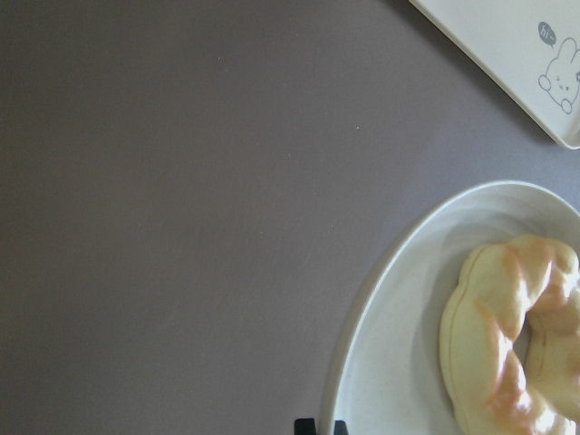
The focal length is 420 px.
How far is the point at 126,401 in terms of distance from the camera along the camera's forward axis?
0.911 ft

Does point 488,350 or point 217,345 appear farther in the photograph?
point 217,345

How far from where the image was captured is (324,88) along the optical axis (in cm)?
30.6

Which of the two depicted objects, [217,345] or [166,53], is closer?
[166,53]

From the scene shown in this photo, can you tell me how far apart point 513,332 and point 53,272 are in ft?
0.81

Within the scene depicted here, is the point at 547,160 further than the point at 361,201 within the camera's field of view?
Yes

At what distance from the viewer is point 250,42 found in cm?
27.9

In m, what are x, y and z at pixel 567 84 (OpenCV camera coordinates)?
(0.274, -0.134, 0.414)

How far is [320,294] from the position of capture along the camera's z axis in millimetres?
328

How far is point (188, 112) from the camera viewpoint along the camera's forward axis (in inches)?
10.59

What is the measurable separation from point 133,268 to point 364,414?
168 mm

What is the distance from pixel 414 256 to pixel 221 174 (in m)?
0.15

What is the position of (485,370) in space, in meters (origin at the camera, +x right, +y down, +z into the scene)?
(0.084, 0.065, 0.182)

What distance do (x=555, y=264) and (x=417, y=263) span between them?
70 mm

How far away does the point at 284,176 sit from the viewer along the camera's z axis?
302 mm

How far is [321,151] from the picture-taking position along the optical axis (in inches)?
12.28

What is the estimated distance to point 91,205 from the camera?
25.3 cm

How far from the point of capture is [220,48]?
272 millimetres

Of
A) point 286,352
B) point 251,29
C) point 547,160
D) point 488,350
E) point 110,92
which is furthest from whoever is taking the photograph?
point 547,160

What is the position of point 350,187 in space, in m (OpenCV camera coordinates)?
(0.046, -0.025, 0.326)

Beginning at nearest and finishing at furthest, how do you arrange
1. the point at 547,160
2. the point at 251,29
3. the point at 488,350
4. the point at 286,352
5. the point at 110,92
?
the point at 488,350
the point at 110,92
the point at 251,29
the point at 286,352
the point at 547,160

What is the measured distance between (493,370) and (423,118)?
223 millimetres

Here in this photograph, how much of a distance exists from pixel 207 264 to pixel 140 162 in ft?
0.26
